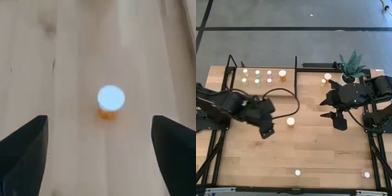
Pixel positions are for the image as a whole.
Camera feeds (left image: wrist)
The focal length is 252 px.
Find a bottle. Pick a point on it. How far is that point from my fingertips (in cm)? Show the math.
Where the fingertips would meet: at (99, 124), depth ~ 10.9 cm
Bottle: at (110, 101), depth ~ 41.7 cm
Ahead = object depth - fingertip depth = 41.7 - 10.9 = 30.8 cm
Right of the fingertips ~ 4.9 cm
Down from the fingertips ~ 1.5 cm
Distance = sqrt(ahead**2 + right**2 + down**2) = sqrt(30.8**2 + 4.9**2 + 1.5**2) = 31.2 cm
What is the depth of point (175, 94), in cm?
49.0
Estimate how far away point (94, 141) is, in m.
0.458
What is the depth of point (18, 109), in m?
0.488
